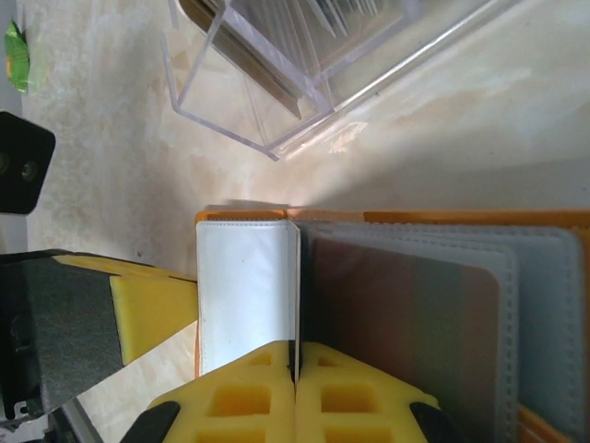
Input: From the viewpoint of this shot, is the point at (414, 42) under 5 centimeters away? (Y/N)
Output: N
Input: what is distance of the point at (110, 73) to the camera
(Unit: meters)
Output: 0.251 meters
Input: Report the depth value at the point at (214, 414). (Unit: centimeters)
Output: 6.5 centimeters
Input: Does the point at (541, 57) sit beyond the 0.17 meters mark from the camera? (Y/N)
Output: N
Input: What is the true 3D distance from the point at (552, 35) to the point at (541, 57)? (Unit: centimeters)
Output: 0.4 centimeters
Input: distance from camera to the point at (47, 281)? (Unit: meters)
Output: 0.138 meters
